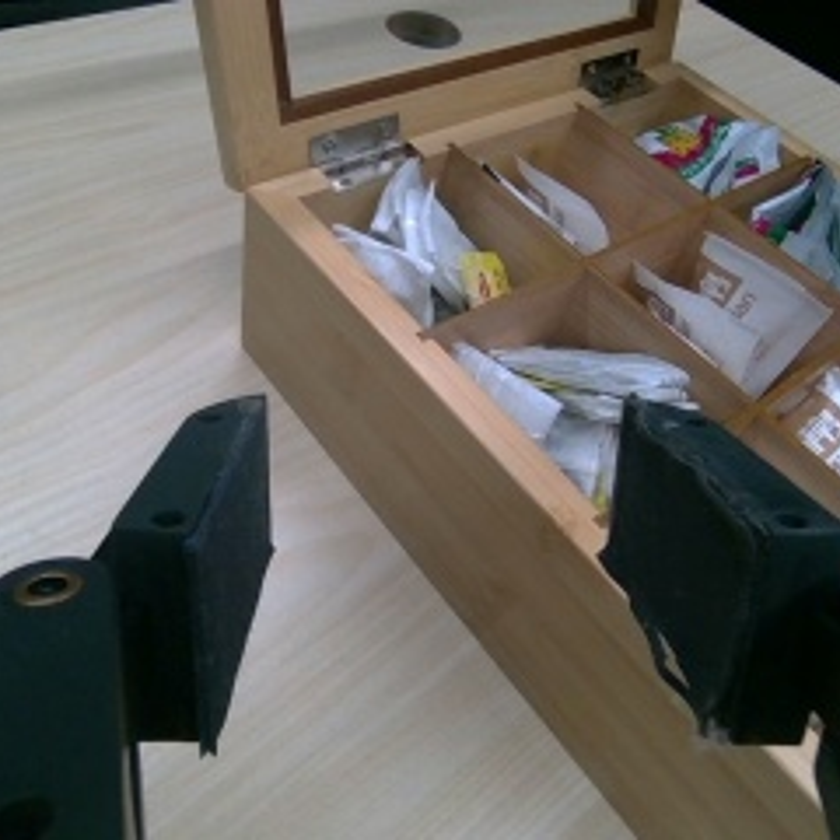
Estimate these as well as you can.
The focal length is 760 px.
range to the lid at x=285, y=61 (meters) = 0.23
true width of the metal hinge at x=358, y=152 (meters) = 0.02
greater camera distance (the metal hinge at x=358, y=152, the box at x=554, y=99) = box
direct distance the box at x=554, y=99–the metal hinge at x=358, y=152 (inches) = 4
